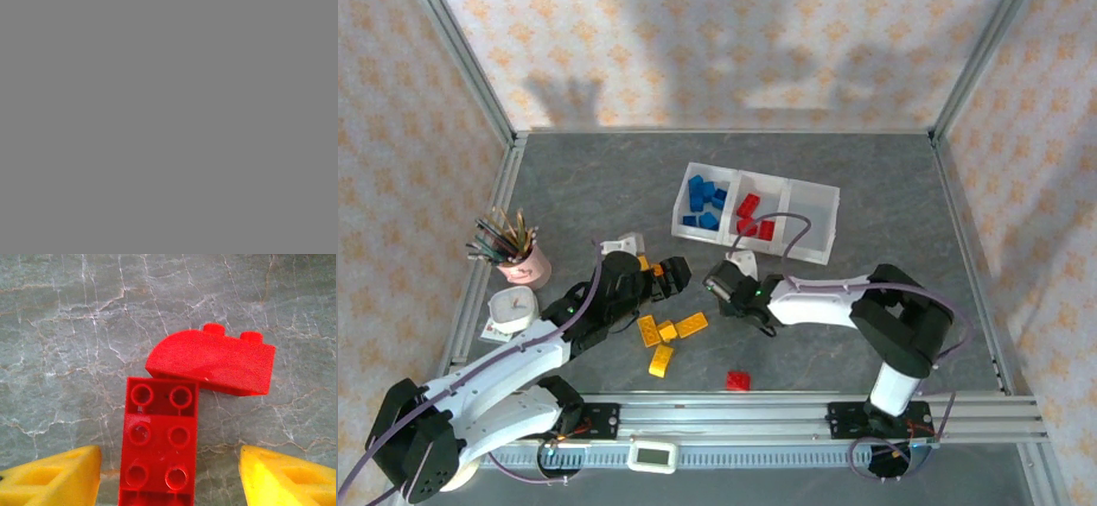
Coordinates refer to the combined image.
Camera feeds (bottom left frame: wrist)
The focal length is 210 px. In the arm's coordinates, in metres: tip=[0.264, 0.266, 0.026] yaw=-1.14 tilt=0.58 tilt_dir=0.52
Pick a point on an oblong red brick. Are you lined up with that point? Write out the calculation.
Oblong red brick: at (160, 443)
Going straight down, the gripper lands at: (170, 455)
Gap right in the image ≈ -0.005 m
Gap up in the image ≈ 0.007 m
Image right, in the arm's axes = (cos(yaw), sin(yaw)) = (cos(-1.14), sin(-1.14)) = (0.418, -0.909)
Image up, in the arm's axes = (-sin(yaw), cos(yaw)) = (0.909, 0.418)
Move = gap right × image right + gap up × image up = -0.005 × (0.418, -0.909) + 0.007 × (0.909, 0.418) = (0.004, 0.007) m
Goal = tip + move = (0.264, 0.266) + (0.004, 0.007) = (0.268, 0.273) m
Length of the move = √(0.004² + 0.007²) = 0.008 m
Lined up (within 0.02 m)? 0.008 < 0.02, so yes
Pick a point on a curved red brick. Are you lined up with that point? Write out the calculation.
Curved red brick: at (210, 364)
Going straight down, the gripper lands at: (170, 455)
Gap right in the image ≈ 0.015 m
Gap up in the image ≈ 0.038 m
Image right, in the arm's axes = (cos(yaw), sin(yaw)) = (cos(-1.14), sin(-1.14)) = (0.418, -0.909)
Image up, in the arm's axes = (-sin(yaw), cos(yaw)) = (0.909, 0.418)
Move = gap right × image right + gap up × image up = 0.015 × (0.418, -0.909) + 0.038 × (0.909, 0.418) = (0.041, 0.002) m
Goal = tip + move = (0.264, 0.266) + (0.041, 0.002) = (0.305, 0.268) m
Length of the move = √(0.041² + 0.002²) = 0.041 m
Lined up (within 0.02 m)? 0.041 ≥ 0.02, so no
